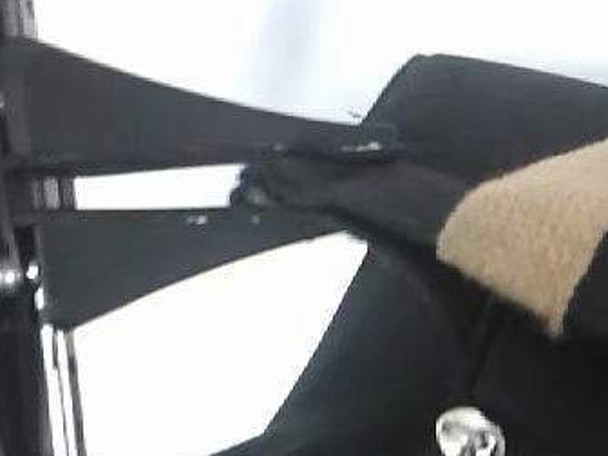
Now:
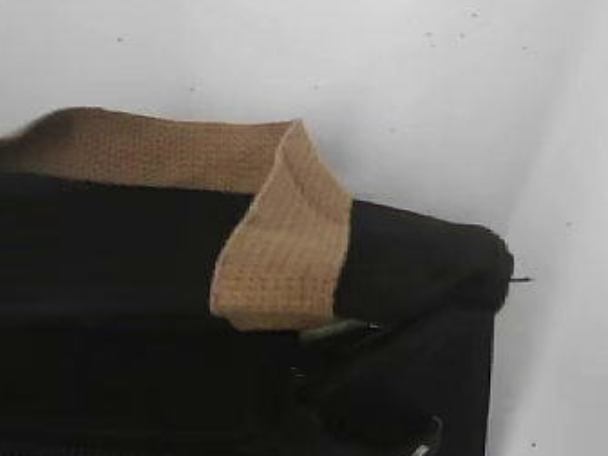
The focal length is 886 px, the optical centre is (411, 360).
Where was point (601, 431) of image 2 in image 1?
out of view
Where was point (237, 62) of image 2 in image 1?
out of view
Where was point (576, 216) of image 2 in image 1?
out of view
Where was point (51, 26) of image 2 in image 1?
out of view
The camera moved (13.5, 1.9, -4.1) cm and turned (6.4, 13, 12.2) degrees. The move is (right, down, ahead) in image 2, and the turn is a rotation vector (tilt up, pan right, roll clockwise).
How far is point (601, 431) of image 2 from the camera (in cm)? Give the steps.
Same point in image 1: out of view, so can't triangulate
Depth ≈ 37.2 cm
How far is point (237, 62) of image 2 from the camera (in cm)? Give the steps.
Same point in image 1: out of view, so can't triangulate
Depth ≈ 36.7 cm
